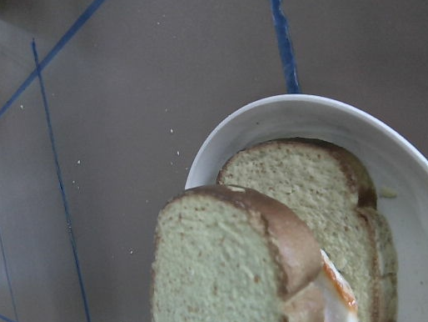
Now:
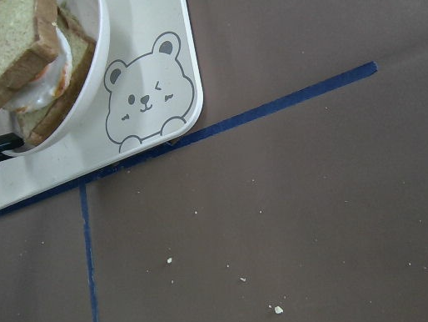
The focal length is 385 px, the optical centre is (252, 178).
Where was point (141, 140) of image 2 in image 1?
out of view
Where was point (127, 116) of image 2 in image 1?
out of view
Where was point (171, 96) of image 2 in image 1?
out of view
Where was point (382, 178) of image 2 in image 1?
out of view
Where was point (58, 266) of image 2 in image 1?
[217, 17]
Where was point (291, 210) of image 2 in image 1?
out of view
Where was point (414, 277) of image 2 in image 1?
out of view
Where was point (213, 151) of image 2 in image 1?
out of view
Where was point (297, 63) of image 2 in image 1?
out of view
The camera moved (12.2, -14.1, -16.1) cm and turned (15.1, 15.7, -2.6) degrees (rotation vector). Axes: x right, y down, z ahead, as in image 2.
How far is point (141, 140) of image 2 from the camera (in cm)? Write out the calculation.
Same point in image 1: out of view, so can't triangulate
Estimated depth ≈ 38.5 cm
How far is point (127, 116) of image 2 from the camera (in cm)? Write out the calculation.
Same point in image 1: out of view, so can't triangulate
Estimated depth ≈ 39.7 cm
